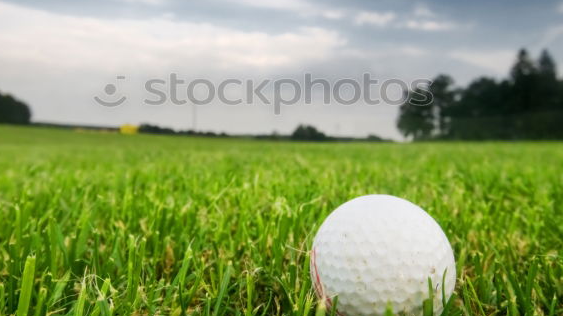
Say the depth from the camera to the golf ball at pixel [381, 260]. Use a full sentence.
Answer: The camera depth at the golf ball at pixel [381, 260] is 0.171 m.
